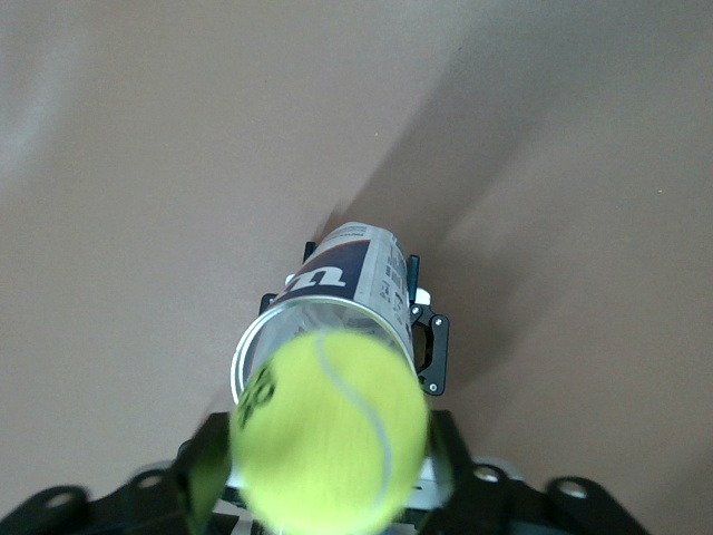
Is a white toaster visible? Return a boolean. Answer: false
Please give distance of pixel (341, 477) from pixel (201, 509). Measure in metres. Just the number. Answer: 0.040
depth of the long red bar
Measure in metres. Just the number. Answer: no long red bar in view
